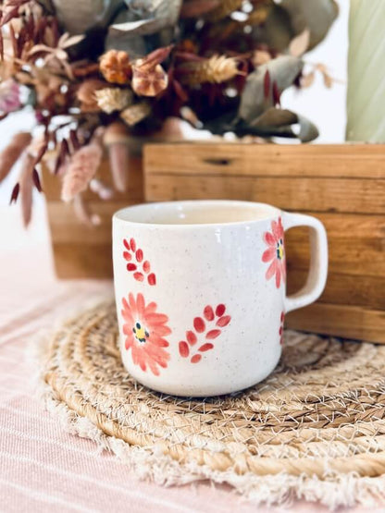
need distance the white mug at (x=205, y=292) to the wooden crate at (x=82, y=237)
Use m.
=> Approximately 0.219 m
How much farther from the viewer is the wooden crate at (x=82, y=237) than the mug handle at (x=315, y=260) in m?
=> Approximately 0.149 m
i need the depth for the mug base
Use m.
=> Approximately 0.365 m
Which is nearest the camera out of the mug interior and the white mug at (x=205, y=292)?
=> The white mug
